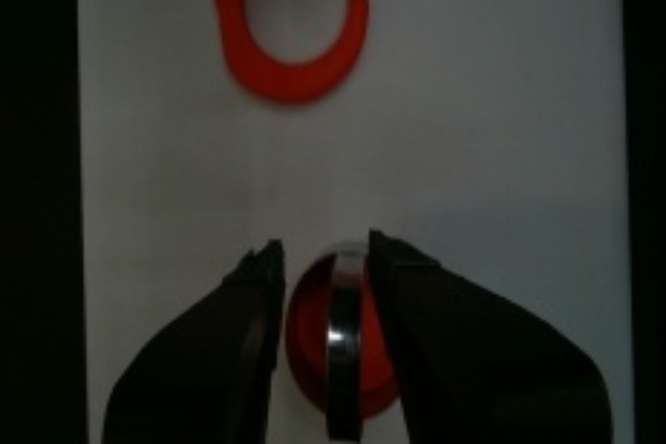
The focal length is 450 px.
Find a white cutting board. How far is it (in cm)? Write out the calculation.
Pixel: (477, 125)
Edges: (85, 163), (624, 150)
Span in the image = √((624 - 85)² + (163 - 150)²) = 539 px
Actual span ≈ 27.1 cm
Depth = focal length · actual span / span in the image = 450 · 27.1 / 539 = 22.6 cm
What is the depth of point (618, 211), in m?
0.209
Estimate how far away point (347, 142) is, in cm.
22.6
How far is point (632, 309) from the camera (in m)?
0.209
